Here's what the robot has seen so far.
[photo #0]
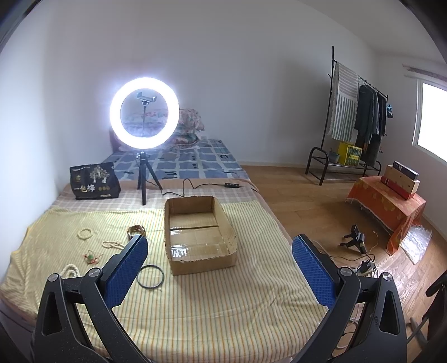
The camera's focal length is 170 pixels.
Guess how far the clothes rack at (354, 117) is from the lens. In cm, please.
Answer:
154 centimeters.
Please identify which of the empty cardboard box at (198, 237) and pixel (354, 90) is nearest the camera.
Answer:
The empty cardboard box at (198, 237).
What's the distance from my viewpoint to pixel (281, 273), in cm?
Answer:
38 centimeters.
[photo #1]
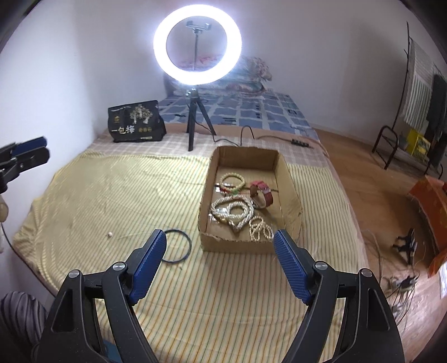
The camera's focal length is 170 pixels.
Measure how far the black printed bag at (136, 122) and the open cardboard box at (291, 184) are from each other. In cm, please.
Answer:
56 centimeters.
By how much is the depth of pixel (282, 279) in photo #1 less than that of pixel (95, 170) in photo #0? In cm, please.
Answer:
33 centimeters.
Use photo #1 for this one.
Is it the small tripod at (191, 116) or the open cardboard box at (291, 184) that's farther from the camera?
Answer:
The small tripod.
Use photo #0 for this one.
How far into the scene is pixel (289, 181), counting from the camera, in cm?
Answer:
174 centimeters.
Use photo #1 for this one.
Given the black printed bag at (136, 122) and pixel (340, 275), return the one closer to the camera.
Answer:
Pixel (340, 275).
